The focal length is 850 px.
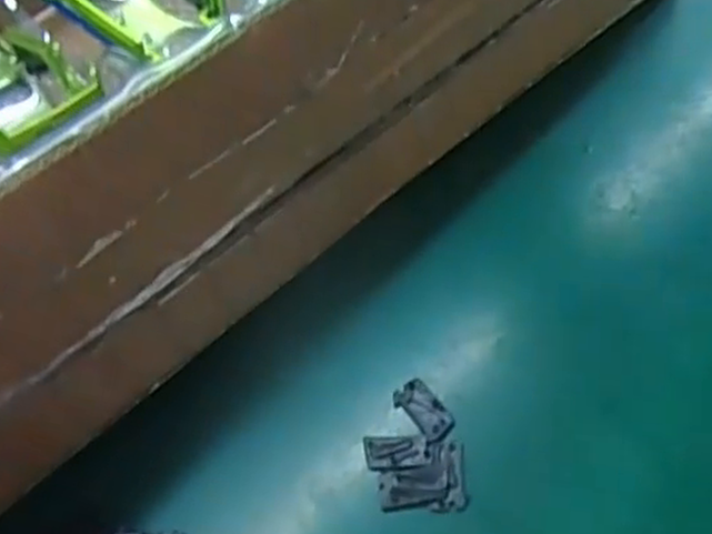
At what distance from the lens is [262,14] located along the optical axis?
37.2 centimetres

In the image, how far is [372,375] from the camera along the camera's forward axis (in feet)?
1.67

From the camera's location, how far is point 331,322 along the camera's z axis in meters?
0.49

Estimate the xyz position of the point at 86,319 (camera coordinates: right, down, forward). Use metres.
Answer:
(-0.114, 0.023, 0.378)

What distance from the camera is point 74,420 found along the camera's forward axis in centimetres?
41.0

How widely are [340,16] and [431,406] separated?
193 mm

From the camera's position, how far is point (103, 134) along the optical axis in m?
0.34

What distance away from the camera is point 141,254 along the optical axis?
1.261 ft

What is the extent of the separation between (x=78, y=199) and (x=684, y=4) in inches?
16.84

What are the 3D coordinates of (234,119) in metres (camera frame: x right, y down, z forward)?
(-0.051, -0.064, 0.382)

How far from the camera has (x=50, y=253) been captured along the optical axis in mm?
347

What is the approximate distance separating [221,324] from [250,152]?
101mm

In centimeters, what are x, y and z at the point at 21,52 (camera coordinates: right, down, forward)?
(-15.1, -9.7, 40.9)

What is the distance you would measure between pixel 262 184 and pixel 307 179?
0.098 feet

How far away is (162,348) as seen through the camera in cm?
42.8

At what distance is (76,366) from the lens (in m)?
0.39

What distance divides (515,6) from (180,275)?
0.24 metres
